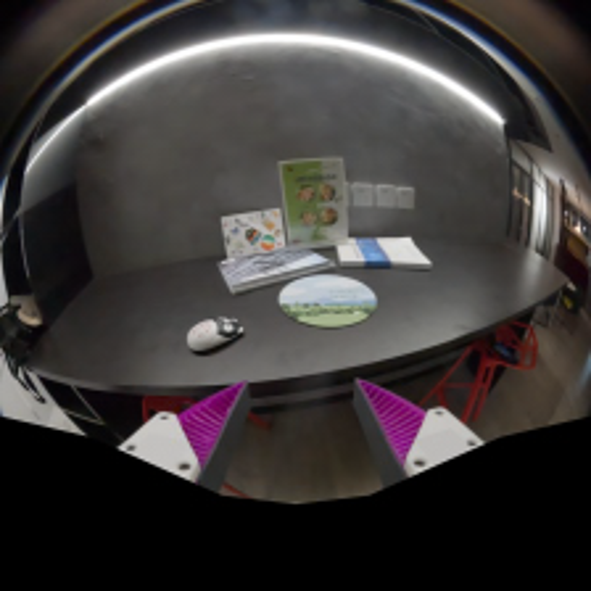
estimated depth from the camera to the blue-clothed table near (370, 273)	no blue-clothed table in this image
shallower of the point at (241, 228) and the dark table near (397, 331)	the dark table near (397, 331)
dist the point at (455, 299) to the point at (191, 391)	60 centimetres
